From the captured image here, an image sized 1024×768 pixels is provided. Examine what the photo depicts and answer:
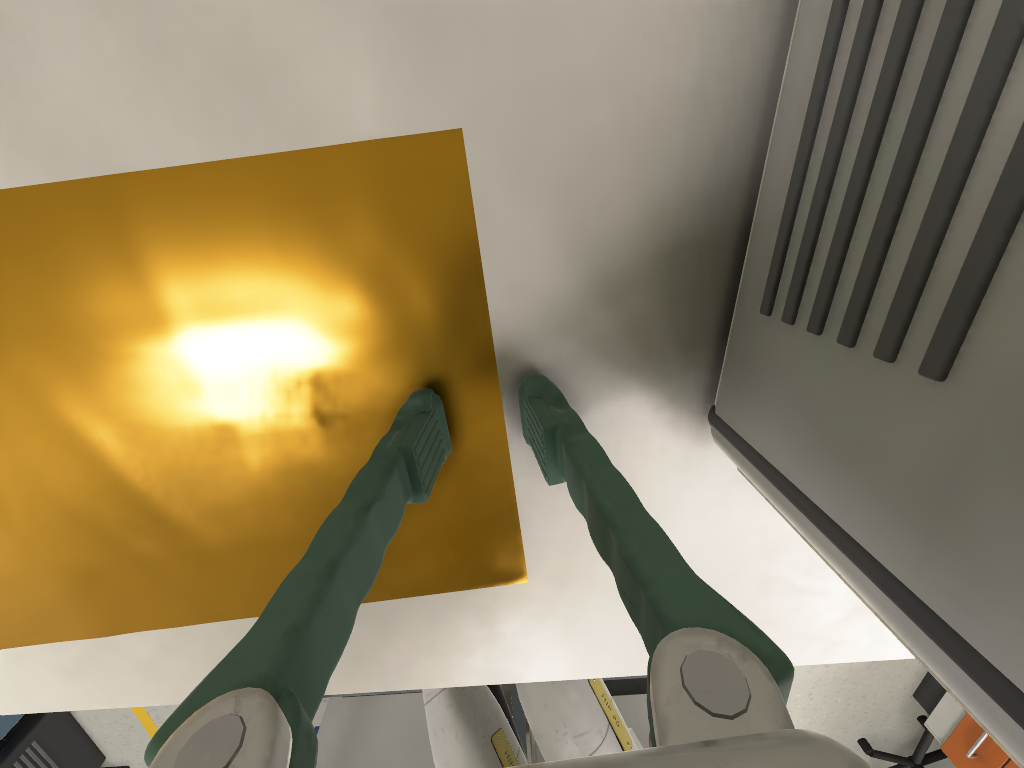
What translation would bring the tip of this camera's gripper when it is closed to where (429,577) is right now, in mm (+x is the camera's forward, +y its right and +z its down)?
(43, -33, 93)

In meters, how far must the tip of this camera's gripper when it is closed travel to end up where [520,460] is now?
0.032

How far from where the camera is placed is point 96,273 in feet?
0.488

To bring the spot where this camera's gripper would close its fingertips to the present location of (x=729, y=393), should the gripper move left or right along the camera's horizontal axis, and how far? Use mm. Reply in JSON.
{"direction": "right", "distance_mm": 98}

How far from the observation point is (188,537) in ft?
0.656

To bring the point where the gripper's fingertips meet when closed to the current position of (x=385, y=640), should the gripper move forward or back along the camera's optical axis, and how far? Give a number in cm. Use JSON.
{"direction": "forward", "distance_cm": 6.3}

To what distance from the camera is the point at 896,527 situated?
0.092 m

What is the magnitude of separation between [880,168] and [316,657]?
0.551 feet

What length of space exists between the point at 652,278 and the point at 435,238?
3.41 inches

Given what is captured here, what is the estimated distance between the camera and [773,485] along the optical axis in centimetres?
13.3

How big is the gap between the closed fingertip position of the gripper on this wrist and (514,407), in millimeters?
15

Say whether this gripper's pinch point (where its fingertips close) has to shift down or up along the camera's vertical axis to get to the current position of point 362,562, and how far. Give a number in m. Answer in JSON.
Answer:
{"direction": "down", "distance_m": 0.033}

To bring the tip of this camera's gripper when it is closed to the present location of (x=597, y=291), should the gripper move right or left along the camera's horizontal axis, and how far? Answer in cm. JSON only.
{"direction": "right", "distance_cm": 4.7}

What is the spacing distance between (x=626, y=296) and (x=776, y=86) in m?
0.083

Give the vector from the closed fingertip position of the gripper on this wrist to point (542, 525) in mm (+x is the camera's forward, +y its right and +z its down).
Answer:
(33, 28, 60)

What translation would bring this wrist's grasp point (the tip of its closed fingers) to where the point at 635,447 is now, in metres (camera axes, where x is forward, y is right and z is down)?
(0.016, 0.072, 0.016)

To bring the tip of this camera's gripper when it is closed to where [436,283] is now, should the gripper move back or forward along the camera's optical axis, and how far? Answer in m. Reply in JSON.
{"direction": "back", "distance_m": 0.020}

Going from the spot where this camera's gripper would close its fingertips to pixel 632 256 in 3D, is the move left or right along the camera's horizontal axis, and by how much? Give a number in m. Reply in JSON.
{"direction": "right", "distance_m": 0.060}

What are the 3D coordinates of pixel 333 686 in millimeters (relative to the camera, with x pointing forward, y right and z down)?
(254, -114, 193)

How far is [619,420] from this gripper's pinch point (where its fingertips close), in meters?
0.063
